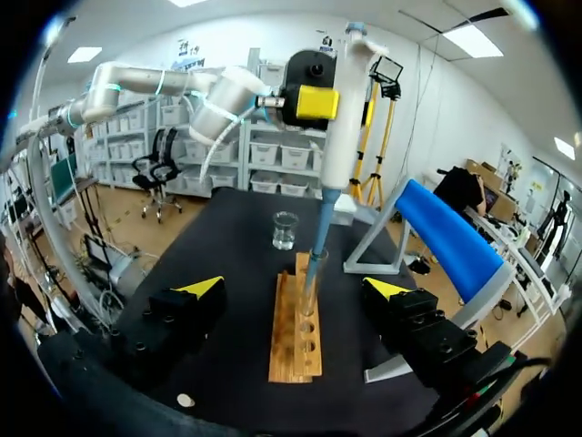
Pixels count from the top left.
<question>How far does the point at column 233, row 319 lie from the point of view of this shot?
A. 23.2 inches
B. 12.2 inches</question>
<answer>B</answer>
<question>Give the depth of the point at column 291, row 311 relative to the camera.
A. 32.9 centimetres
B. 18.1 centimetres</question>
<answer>A</answer>
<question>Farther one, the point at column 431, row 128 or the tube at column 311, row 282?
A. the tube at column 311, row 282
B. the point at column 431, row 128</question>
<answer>B</answer>
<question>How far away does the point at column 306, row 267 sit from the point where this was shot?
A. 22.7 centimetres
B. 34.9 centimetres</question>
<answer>B</answer>
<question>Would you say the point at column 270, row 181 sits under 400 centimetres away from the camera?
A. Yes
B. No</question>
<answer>A</answer>
